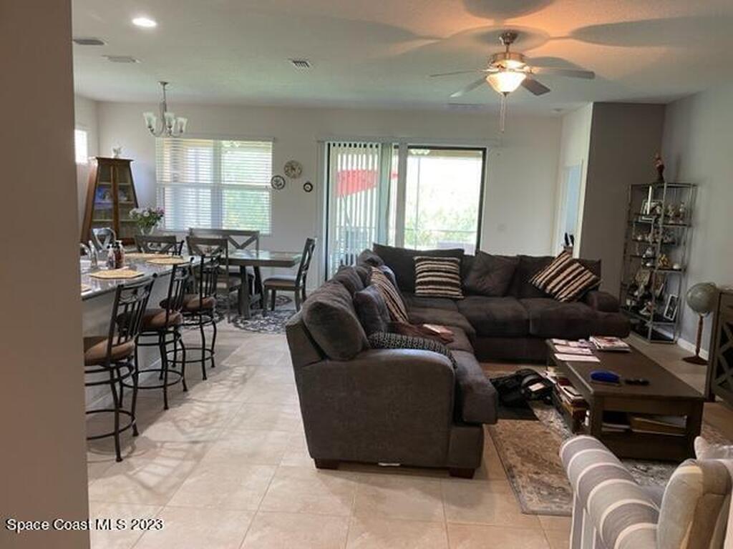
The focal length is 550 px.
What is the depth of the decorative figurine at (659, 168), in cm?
634.1
